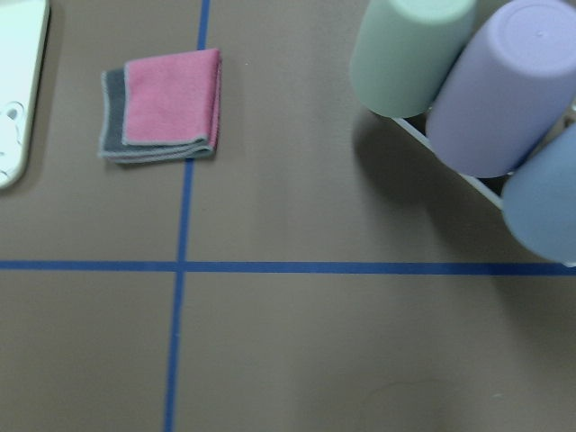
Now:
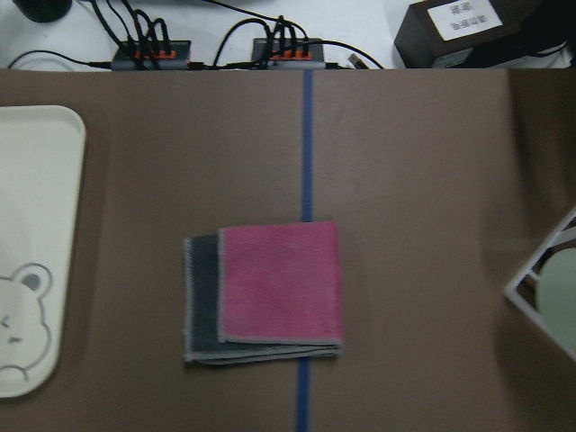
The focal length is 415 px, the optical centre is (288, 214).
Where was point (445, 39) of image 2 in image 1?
out of view
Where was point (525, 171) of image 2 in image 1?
out of view
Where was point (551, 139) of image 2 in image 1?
out of view
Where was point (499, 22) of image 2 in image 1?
out of view
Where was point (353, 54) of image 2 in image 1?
out of view
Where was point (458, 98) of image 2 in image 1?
out of view
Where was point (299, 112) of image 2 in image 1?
out of view
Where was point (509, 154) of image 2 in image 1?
out of view
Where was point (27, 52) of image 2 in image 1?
out of view
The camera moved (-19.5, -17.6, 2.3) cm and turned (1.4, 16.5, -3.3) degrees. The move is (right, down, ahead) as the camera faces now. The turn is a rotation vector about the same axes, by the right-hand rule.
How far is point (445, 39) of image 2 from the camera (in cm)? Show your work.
Same point in image 1: out of view, so can't triangulate
Depth by eye ≈ 50.8 cm
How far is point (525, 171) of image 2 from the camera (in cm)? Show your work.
Same point in image 1: out of view, so can't triangulate
Depth by eye ≈ 42.4 cm
